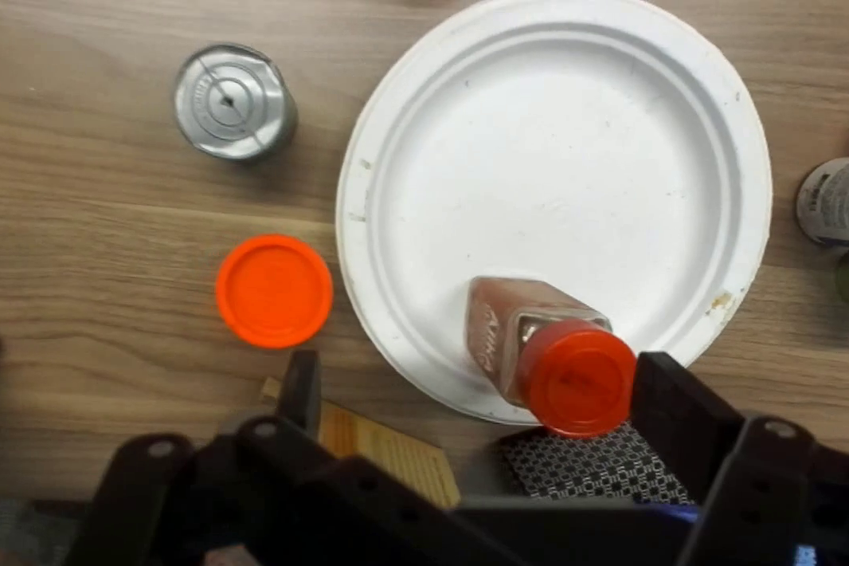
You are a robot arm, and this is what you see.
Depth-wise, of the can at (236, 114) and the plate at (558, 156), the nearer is the can.
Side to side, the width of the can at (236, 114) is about 45mm.
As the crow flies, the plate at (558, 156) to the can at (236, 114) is 169mm.
